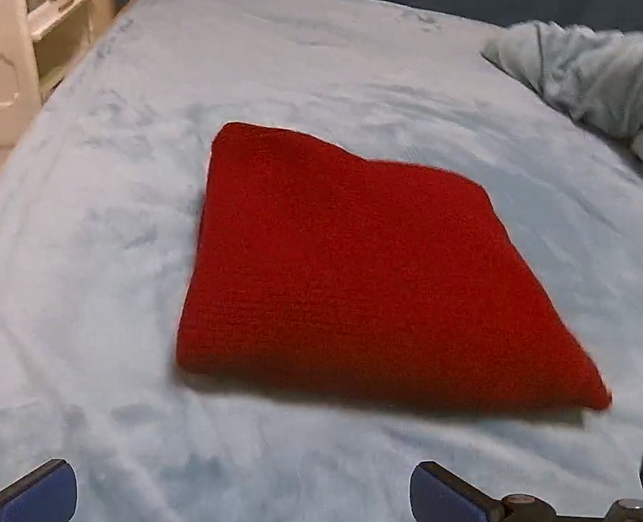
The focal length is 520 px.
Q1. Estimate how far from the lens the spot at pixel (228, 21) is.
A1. Roughly 39.2in

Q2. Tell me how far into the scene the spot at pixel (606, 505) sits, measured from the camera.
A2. Roughly 12.7in

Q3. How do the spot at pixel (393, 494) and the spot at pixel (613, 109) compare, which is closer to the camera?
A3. The spot at pixel (393, 494)

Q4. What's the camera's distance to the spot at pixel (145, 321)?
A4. Roughly 14.8in

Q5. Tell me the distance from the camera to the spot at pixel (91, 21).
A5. Roughly 49.2in

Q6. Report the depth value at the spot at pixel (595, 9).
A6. Roughly 49.2in

